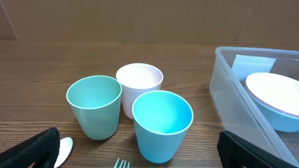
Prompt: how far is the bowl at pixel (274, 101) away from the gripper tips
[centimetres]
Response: 27.8 cm

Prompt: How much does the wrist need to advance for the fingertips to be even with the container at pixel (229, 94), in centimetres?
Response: 15.9 cm

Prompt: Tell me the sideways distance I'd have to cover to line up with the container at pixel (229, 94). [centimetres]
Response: 14.9 cm right

